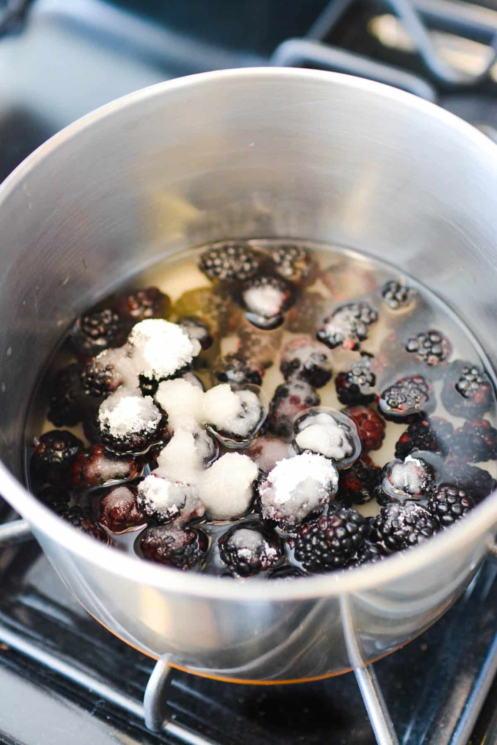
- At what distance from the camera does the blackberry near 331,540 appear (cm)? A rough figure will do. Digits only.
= 29
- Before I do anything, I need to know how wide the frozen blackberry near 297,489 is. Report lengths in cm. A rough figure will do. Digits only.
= 2
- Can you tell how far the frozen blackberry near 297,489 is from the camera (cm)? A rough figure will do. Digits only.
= 31
